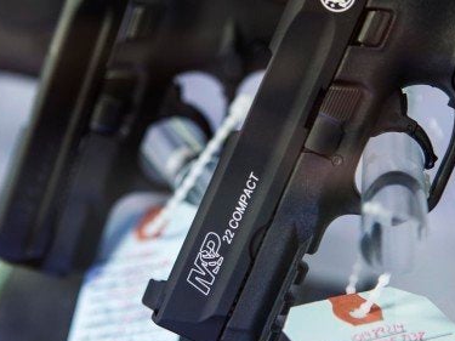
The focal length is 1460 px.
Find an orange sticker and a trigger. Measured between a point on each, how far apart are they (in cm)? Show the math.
Orange sticker: at (351, 306), depth ≈ 44.5 cm
Trigger: at (407, 126), depth ≈ 42.6 cm
Offset across the image ≈ 5.6 cm
Depth offset = 44.5 - 42.6 = 1.9 cm
Total distance = sqrt(offset across the image^2 + depth offset^2) = sqrt(5.6^2 + 1.9^2) = 5.9 cm
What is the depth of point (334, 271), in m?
0.461
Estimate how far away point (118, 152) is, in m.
0.552
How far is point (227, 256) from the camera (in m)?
0.438
